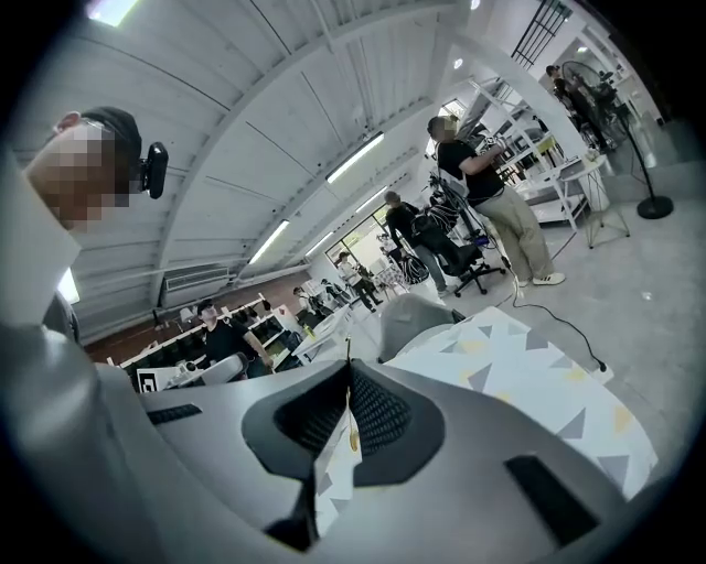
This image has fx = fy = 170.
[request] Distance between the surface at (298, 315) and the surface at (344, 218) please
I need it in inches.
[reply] Approx. 118.0 inches.
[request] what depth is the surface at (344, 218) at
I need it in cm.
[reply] Approx. 473.6 centimeters.
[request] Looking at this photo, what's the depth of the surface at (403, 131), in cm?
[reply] Approx. 282.0 centimeters.
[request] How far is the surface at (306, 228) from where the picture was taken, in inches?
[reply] Approx. 174.4 inches.
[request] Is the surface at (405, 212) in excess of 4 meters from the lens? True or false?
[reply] False.
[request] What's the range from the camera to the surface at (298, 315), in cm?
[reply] Approx. 377.2 centimeters.
